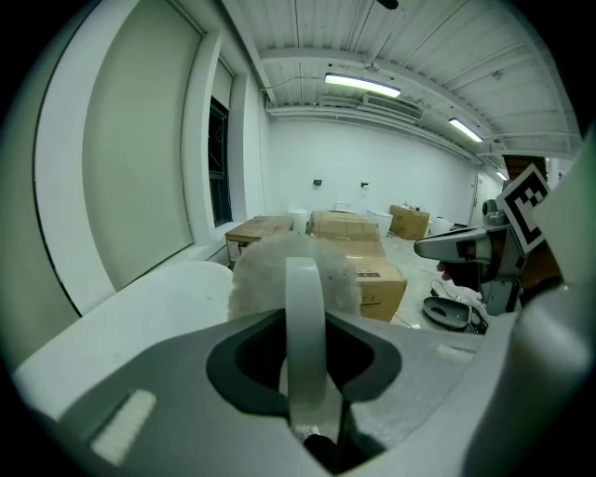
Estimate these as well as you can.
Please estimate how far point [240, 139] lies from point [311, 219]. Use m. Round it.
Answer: Measured in 3D, the distance from point [240, 139] to point [311, 219] is 1.4 m.
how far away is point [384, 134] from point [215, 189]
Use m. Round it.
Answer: The straight-line distance between point [215, 189] and point [384, 134] is 3.5 m.
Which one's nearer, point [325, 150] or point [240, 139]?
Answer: Of point [325, 150] and point [240, 139], the shallower in depth is point [240, 139].
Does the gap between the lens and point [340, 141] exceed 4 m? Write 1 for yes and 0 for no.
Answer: 0
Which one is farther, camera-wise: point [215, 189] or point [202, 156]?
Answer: Of the two, point [215, 189] and point [202, 156], the farther is point [215, 189].
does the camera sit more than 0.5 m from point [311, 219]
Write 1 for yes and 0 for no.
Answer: 1
